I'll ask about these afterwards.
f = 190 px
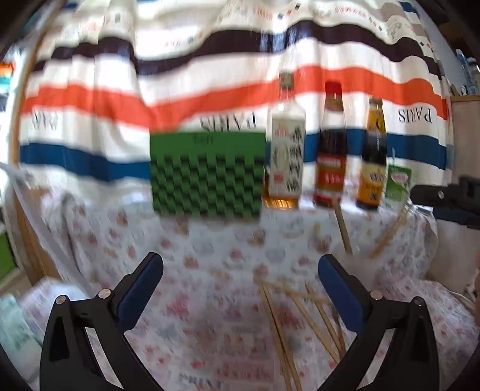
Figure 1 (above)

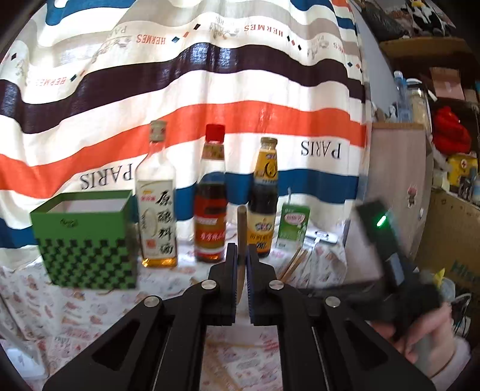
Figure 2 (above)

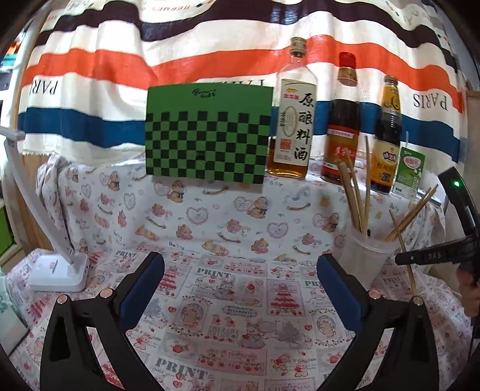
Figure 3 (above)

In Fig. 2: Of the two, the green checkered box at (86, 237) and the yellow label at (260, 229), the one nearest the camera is the green checkered box.
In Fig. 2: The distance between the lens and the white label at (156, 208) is 10.7in.
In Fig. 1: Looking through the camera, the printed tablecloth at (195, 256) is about 12.6in away.
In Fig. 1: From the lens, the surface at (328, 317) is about 9.1in away.
